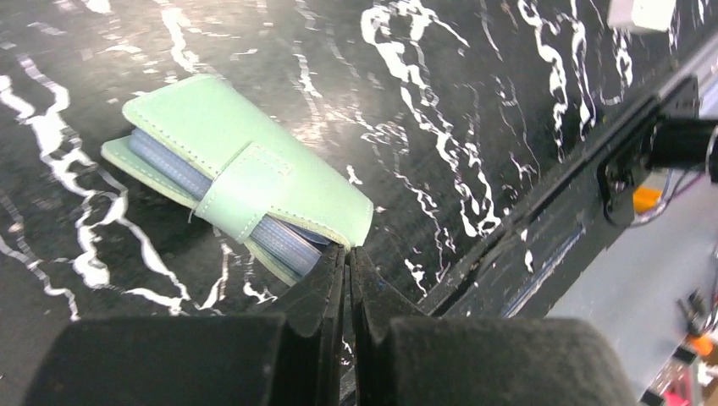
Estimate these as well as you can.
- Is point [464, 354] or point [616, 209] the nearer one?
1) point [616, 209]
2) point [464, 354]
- 2)
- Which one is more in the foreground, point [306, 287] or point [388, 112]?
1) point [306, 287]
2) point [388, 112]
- 1)
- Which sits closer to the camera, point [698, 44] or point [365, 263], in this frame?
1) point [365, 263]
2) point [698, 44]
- 1)
